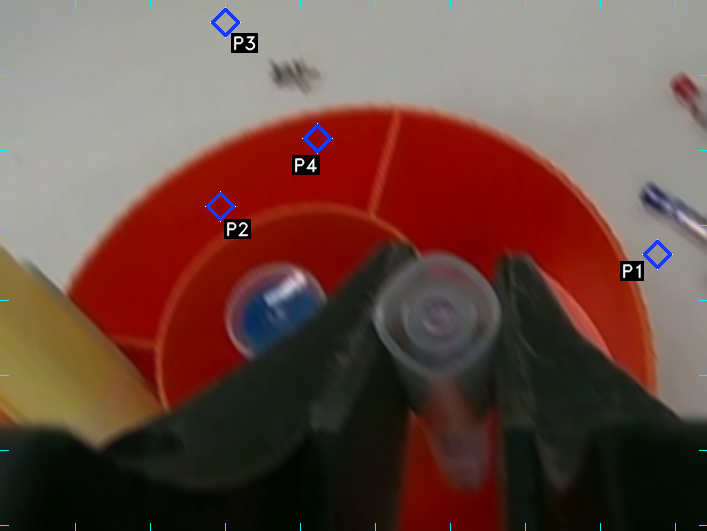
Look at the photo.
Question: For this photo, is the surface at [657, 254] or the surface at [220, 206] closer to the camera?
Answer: surface at [220, 206]

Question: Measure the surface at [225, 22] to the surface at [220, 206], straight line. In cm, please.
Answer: 16.8

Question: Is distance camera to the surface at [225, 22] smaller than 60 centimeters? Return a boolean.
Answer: true

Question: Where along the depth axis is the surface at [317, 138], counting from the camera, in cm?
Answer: 25.4

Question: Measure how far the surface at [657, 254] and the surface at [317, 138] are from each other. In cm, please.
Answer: 13.0

